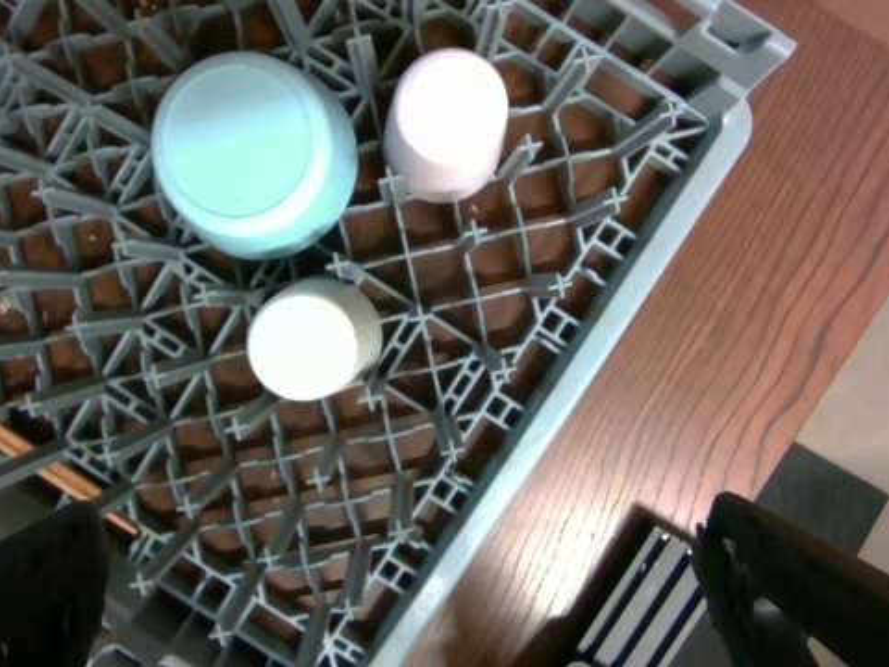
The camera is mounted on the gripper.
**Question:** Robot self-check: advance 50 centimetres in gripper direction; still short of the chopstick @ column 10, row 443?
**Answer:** No.

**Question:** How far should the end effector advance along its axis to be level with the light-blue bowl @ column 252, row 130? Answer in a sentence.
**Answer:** Ignoring sideways offset, the light-blue bowl @ column 252, row 130 is ahead of the fingertips along the tool axis by 10.3 inches.

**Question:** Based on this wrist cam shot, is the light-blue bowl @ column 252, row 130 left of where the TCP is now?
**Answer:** Yes.

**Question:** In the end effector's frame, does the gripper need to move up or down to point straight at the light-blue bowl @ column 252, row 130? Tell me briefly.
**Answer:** It's up in the gripper's frame.

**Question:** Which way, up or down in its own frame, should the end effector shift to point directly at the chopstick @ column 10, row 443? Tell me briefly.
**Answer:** You'd move down.

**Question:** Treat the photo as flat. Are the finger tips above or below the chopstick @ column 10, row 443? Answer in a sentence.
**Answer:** The finger tips appear below the chopstick @ column 10, row 443 in the photo.

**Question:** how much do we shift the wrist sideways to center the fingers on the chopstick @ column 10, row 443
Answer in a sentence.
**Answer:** Compared with the fingertips, the chopstick @ column 10, row 443 sits off to the side by 10.5 inches left.

